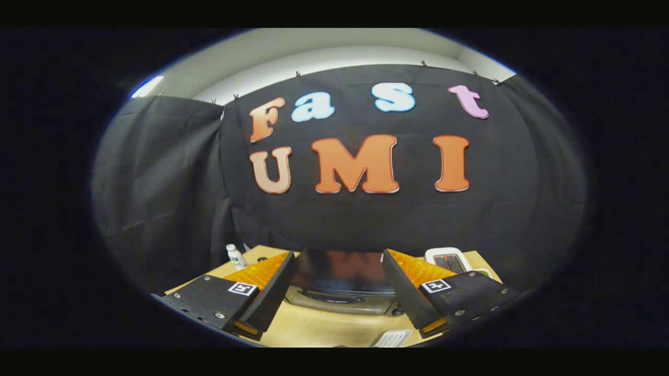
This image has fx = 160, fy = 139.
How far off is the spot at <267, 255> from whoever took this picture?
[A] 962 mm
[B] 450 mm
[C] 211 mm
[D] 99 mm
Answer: A
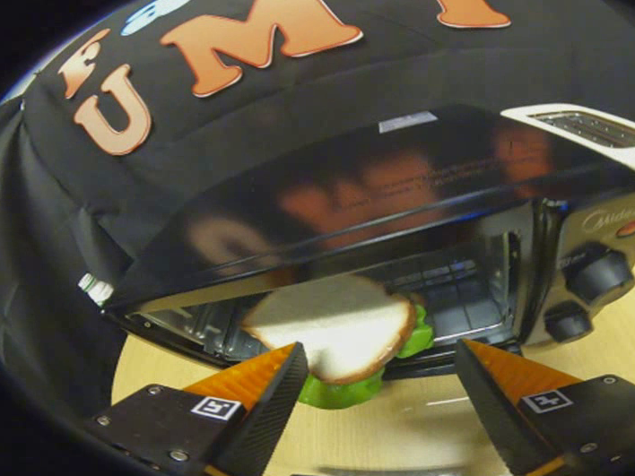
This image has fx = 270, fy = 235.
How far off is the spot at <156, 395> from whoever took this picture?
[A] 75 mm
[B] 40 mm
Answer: A
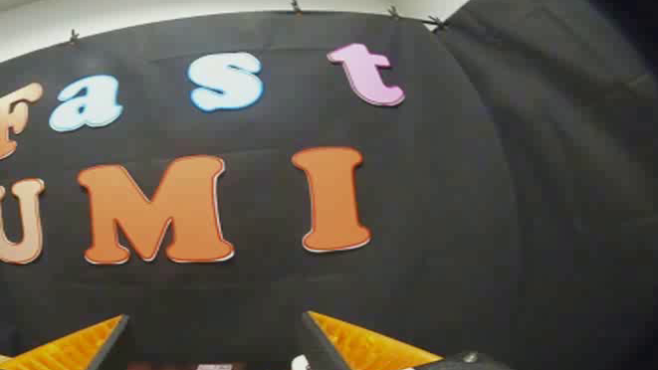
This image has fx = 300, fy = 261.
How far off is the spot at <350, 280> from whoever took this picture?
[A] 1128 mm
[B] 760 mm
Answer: B
